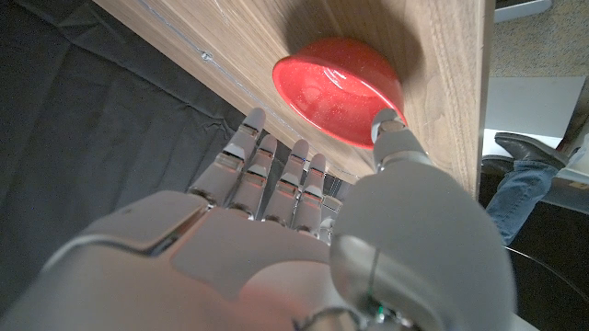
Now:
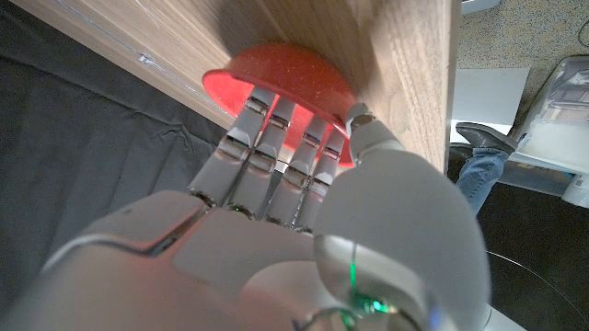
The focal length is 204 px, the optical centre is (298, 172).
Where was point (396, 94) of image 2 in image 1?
[433, 77]
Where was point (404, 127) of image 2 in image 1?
[439, 112]
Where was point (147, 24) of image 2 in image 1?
[219, 23]
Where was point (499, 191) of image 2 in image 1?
[543, 211]
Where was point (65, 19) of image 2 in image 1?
[147, 24]
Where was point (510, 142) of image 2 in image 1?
[560, 156]
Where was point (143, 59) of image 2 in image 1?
[204, 56]
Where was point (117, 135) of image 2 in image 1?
[171, 124]
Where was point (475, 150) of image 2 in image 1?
[517, 163]
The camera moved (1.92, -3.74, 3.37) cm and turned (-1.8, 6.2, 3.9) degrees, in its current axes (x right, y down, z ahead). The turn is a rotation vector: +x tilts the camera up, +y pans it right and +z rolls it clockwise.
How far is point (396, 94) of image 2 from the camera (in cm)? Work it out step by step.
In image 1: (433, 77)
Lens distortion: small, but non-square pixels can throw off triangulation
Depth by eye ≈ 17.0 cm
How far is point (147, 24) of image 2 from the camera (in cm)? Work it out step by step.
In image 1: (219, 23)
Lens distortion: small, but non-square pixels can throw off triangulation
Depth by eye ≈ 24.4 cm
